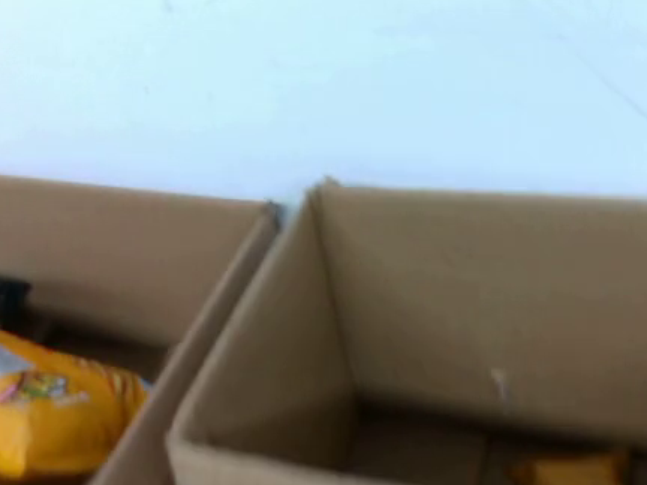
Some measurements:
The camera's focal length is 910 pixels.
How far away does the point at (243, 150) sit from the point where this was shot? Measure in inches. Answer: 20.7
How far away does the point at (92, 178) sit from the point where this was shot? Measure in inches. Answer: 23.2
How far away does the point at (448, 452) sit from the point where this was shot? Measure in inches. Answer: 21.9
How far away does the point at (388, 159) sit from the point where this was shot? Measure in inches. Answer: 19.4
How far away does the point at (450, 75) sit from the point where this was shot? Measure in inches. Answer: 17.6
